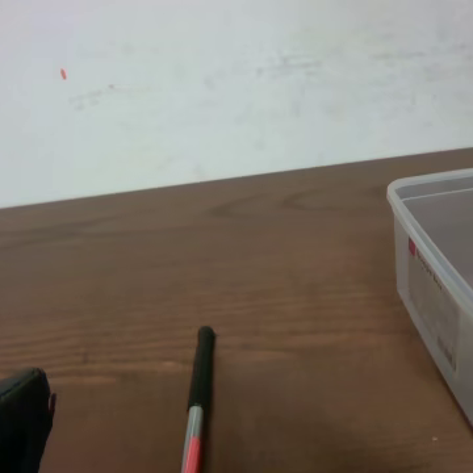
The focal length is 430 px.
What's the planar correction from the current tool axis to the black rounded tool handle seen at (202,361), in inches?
left by 2.4 inches; down by 5.7 inches
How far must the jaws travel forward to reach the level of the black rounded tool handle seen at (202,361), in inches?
approx. 6.6 inches
